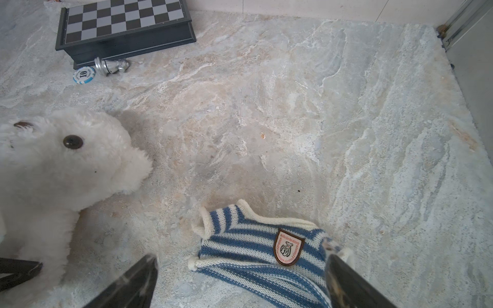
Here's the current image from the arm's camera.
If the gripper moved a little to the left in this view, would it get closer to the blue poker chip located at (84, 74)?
Yes.
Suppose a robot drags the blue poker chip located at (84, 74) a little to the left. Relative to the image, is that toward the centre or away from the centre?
Away from the centre.
